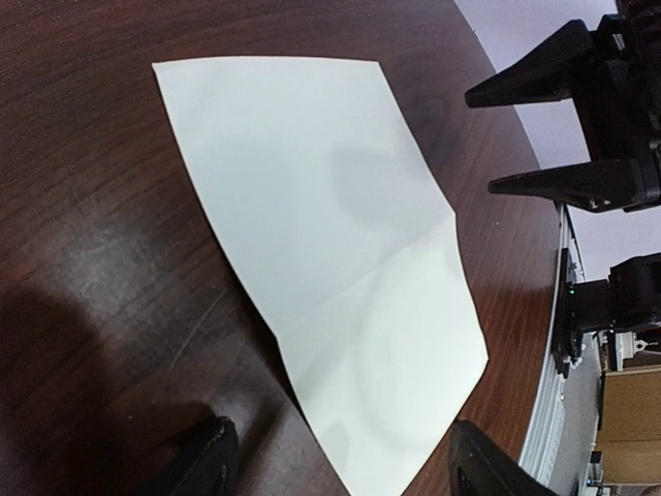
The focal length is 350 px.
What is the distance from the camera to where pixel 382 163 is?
0.172 m

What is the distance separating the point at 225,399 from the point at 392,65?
8.34 inches

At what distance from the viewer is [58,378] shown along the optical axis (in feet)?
0.216

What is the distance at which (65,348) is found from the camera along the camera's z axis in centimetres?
6.9

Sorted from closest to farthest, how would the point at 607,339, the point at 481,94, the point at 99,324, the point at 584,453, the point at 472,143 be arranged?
the point at 99,324 < the point at 481,94 < the point at 472,143 < the point at 584,453 < the point at 607,339

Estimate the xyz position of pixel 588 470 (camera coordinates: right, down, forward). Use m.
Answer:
(0.535, 0.457, 0.519)

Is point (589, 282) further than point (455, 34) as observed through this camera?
Yes

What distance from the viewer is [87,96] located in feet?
0.263

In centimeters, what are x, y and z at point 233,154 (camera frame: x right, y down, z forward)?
(-3.7, -3.6, 11.5)

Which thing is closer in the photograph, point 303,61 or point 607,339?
point 303,61

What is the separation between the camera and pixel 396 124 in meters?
0.189

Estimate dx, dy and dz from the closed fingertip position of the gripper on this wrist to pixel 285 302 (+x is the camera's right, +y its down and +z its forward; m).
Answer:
(-0.020, -0.038, 0.026)

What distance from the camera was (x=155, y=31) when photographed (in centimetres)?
9.7

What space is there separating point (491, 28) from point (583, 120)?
1.169 ft

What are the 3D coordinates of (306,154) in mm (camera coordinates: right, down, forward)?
(-14, -42, 138)

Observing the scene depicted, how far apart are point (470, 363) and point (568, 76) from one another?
0.579ft

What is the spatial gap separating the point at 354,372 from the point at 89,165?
12.0 centimetres

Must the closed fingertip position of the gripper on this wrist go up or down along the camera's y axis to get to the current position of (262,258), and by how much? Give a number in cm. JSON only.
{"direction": "up", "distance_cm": 5.3}

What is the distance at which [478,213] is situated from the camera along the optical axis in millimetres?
244

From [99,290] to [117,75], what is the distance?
0.228ft

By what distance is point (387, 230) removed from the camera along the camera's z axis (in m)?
0.165

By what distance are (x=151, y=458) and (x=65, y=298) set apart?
0.050 metres

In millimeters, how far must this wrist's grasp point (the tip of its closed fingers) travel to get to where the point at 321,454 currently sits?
32

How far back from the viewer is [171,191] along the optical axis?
98 millimetres

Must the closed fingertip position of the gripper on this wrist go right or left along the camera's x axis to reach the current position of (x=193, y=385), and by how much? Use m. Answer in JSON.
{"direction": "left", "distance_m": 0.044}

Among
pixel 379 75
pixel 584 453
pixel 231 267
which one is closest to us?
pixel 231 267

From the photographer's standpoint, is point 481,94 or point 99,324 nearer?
point 99,324
